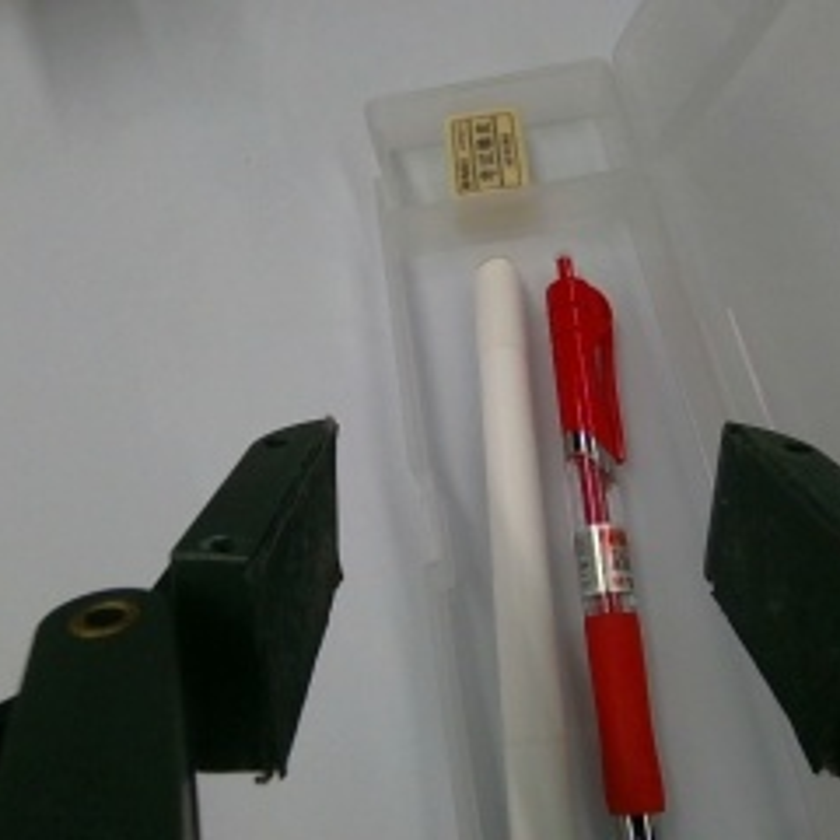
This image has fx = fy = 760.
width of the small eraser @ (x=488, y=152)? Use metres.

Close to 0.021 metres.

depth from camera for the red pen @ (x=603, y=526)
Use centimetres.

About 16.9 centimetres from the camera.

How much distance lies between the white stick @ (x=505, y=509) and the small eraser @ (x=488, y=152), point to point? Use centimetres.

My estimate is 10.2 centimetres.

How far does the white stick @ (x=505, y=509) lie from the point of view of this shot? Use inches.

About 7.1 inches from the camera.

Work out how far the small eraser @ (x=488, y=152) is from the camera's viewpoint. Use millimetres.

Close to 214 millimetres.

